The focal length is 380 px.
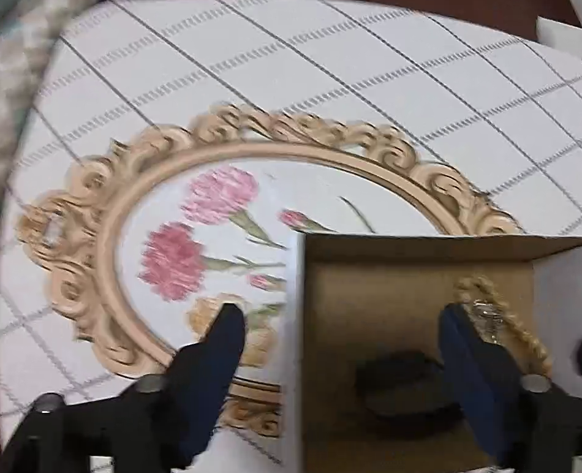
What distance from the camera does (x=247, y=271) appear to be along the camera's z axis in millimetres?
235

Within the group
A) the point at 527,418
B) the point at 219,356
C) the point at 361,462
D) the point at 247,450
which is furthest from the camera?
the point at 247,450

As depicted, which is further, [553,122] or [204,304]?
[553,122]

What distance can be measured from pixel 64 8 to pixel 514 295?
49.4 cm

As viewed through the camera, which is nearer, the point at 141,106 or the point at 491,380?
the point at 491,380

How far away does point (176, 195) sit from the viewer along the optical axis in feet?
0.80

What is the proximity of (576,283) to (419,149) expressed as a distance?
0.14 m

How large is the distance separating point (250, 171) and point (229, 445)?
0.18m

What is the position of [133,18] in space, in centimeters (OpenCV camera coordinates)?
(-14.7, -18.7, 27.1)

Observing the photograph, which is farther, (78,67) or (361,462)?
(78,67)

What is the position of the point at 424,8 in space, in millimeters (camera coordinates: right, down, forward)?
(344, -613, 828)

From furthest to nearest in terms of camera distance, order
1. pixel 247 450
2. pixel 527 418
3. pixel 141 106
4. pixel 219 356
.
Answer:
pixel 141 106, pixel 247 450, pixel 219 356, pixel 527 418

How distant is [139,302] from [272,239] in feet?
0.32

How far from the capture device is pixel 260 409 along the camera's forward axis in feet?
0.72

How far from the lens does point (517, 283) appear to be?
23.2 cm

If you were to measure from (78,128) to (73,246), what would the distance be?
9.1 centimetres

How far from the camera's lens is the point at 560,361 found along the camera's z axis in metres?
0.19

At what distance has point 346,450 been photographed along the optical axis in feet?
0.63

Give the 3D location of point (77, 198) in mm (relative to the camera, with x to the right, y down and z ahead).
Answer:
(-156, -25, 241)

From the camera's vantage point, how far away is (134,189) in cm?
24.3

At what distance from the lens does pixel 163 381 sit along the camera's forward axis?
3.36 inches

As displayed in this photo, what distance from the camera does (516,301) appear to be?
0.23m

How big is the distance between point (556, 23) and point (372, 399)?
85.9 cm
